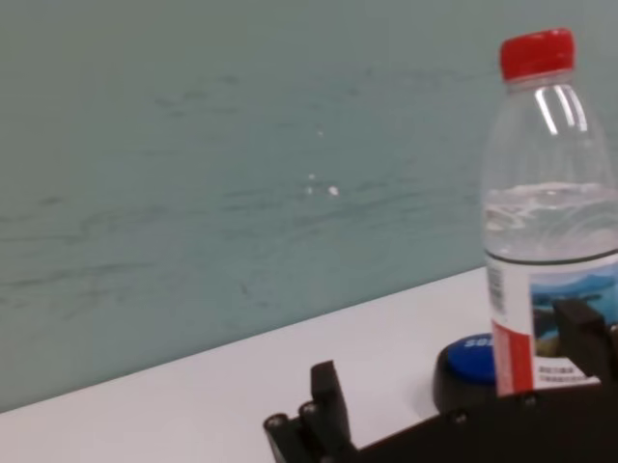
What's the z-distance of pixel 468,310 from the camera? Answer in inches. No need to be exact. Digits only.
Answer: 22
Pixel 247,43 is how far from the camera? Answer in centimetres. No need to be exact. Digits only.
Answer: 51
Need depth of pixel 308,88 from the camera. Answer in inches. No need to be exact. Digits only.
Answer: 22
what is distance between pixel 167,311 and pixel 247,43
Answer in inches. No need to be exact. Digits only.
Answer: 10
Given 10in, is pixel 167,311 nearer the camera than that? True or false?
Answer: false
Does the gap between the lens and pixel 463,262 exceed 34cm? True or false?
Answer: true
